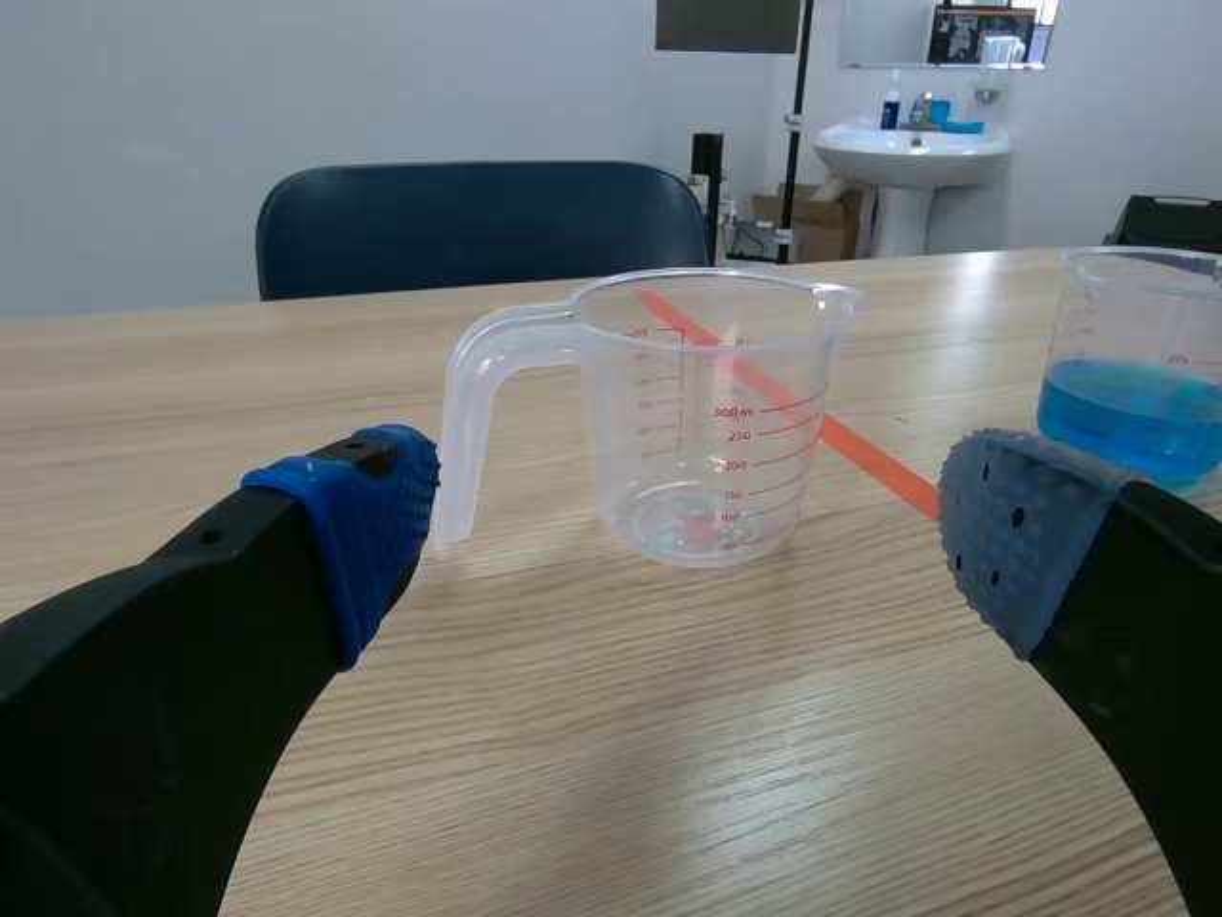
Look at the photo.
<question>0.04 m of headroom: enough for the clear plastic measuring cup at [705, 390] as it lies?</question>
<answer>no</answer>
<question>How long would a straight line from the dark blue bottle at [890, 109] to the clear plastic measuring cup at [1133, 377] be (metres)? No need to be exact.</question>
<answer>About 2.33 m.</answer>
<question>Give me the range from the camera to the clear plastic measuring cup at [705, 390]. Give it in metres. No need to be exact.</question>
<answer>It's about 0.21 m away.</answer>
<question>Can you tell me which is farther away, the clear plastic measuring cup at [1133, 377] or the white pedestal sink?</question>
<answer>The white pedestal sink is more distant.</answer>
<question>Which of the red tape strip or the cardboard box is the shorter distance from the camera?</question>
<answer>It's the red tape strip.</answer>
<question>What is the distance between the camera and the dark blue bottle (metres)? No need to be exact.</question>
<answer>The dark blue bottle sits about 2.28 m away.</answer>
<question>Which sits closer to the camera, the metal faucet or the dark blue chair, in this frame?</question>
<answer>Going with the dark blue chair.</answer>
